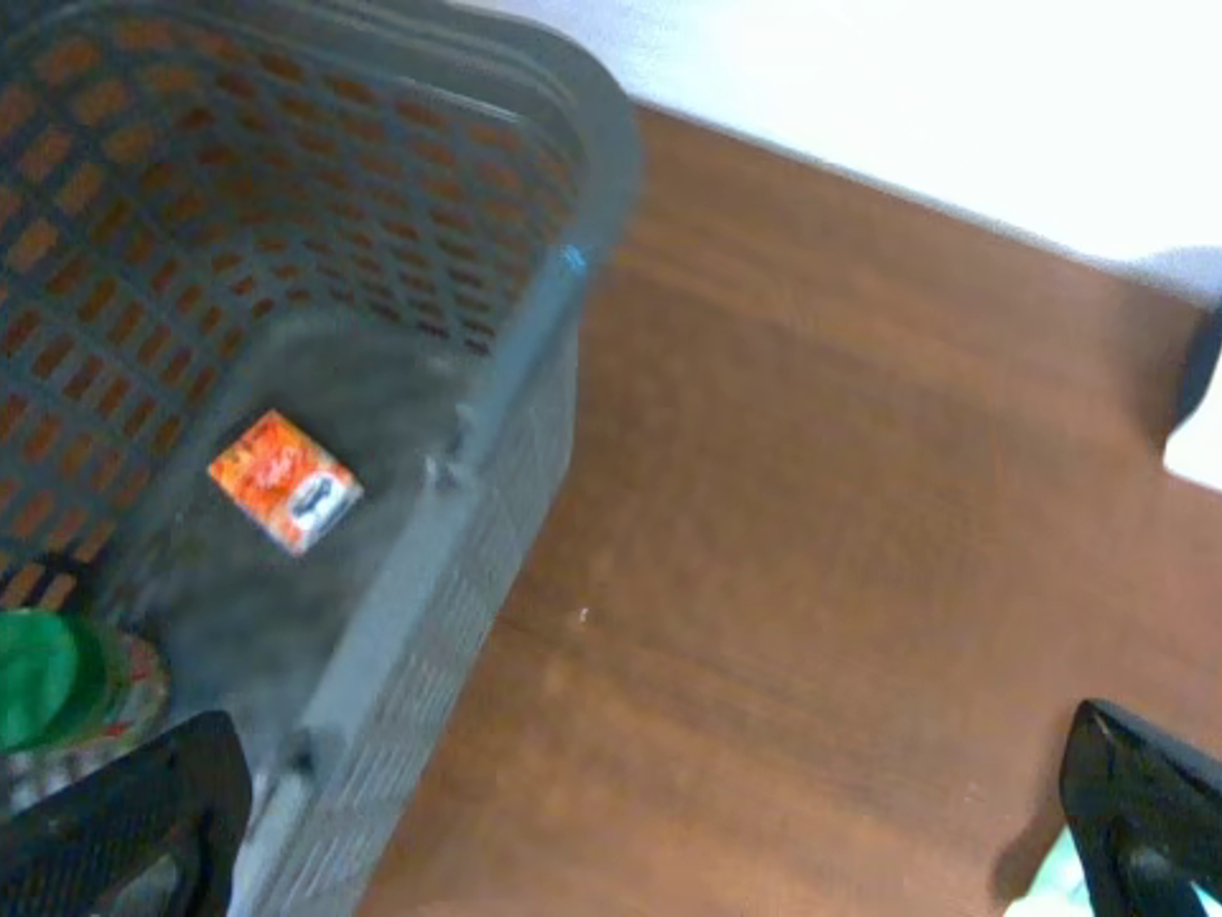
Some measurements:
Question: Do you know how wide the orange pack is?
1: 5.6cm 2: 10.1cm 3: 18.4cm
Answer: 1: 5.6cm

